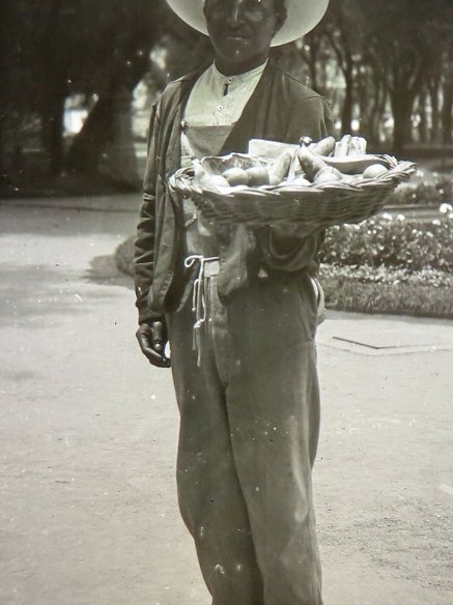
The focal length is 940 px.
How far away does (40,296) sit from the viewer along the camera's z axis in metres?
5.60

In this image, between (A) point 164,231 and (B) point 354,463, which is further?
(B) point 354,463

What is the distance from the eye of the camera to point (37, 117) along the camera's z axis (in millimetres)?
4311

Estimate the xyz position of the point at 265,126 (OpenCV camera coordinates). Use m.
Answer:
(0.12, -0.54, 2.89)

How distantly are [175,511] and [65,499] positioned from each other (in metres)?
0.49

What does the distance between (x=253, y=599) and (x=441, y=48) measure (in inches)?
139

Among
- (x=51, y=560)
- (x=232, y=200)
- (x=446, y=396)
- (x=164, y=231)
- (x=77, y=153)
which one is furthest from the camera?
(x=446, y=396)

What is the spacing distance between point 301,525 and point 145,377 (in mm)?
2858

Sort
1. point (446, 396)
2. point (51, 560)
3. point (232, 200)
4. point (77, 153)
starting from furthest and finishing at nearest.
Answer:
point (446, 396) → point (77, 153) → point (51, 560) → point (232, 200)

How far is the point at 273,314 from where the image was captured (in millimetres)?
2828

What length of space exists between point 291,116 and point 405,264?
558cm

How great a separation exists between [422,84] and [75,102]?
2.14 meters

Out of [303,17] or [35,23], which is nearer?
[303,17]

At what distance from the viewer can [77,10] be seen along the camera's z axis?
4.21m

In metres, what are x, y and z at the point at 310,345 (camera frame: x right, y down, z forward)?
(0.26, 0.13, 2.91)

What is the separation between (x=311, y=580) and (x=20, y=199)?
2527mm

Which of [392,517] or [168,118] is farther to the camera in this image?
[392,517]

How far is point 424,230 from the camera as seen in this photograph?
27.2ft

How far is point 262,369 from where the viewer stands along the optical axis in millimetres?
2832

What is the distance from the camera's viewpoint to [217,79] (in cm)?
300

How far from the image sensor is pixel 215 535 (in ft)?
9.87

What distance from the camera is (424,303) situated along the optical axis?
7395 mm

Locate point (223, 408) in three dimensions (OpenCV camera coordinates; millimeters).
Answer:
(-10, 330, 2934)
